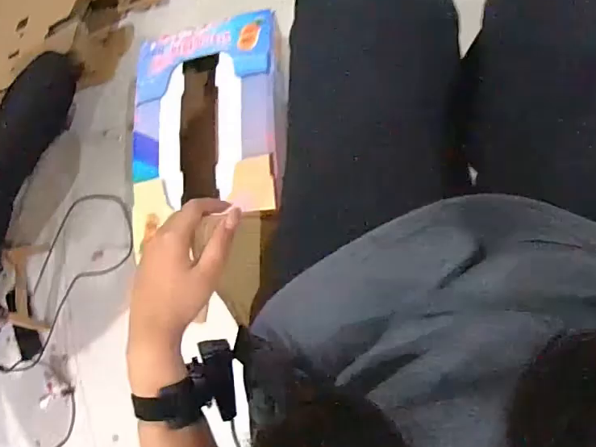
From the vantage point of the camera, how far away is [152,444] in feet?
1.204

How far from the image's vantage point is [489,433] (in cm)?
18.6

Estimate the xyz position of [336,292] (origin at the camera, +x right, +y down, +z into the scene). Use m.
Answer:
(0.029, 0.052, 0.374)

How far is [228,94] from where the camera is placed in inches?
31.06

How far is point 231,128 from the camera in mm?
775

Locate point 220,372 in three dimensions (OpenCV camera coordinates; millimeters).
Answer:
(-74, 128, 427)

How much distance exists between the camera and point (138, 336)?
388 mm

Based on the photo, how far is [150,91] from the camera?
82.2cm

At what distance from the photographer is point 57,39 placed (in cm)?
94.9

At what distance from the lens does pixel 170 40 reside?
835 mm

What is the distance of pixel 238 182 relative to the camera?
2.475 ft
